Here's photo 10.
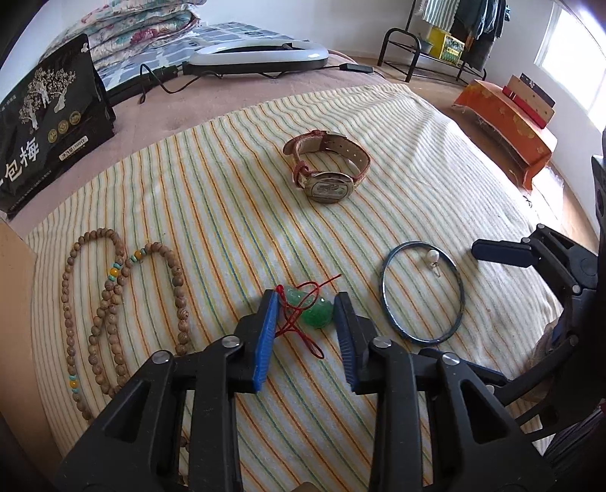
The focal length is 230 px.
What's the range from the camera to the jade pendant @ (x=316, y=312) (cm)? Roughly 11.7 cm
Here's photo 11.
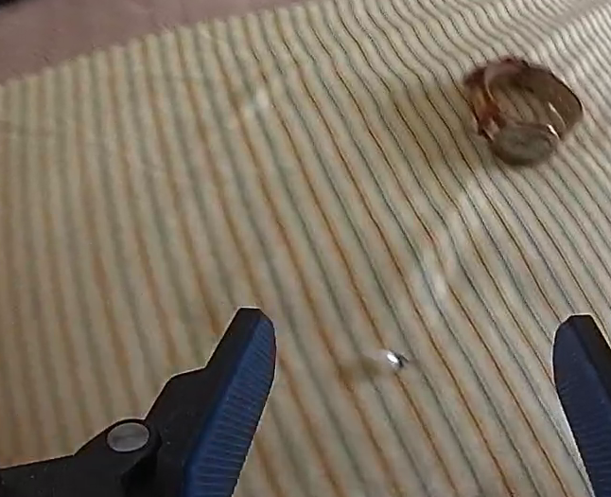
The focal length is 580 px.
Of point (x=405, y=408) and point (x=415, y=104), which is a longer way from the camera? Point (x=415, y=104)
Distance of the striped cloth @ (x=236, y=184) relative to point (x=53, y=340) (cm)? Roughly 10.1 cm
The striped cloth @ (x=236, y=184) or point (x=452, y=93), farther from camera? Point (x=452, y=93)
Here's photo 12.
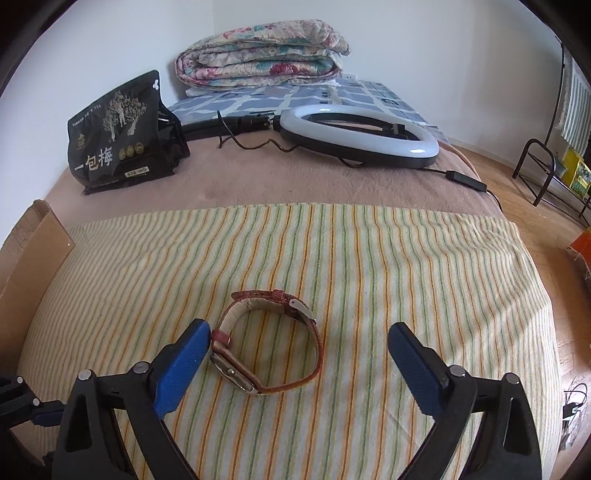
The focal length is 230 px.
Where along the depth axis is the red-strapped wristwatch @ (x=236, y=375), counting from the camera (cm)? Roughly 9.7 cm
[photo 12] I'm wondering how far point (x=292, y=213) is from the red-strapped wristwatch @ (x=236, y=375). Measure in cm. Roughly 13.6 cm
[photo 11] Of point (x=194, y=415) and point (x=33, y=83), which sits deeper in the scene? Point (x=33, y=83)
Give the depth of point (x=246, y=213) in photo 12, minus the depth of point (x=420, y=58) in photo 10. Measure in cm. -132.8 cm
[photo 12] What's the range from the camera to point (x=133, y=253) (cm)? Roughly 17.0 cm
